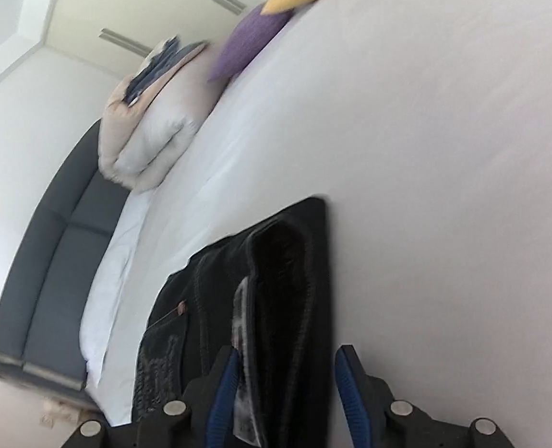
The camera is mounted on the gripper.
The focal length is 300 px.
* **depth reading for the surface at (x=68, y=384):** 3.3 ft.
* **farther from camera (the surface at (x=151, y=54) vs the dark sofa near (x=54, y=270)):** The dark sofa near (x=54, y=270).
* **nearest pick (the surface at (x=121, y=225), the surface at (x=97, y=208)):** The surface at (x=121, y=225).
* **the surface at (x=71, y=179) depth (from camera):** 5.3 ft.
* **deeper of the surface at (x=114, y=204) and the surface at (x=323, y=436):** The surface at (x=114, y=204).
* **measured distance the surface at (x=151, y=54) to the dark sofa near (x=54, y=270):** 4.0 ft.
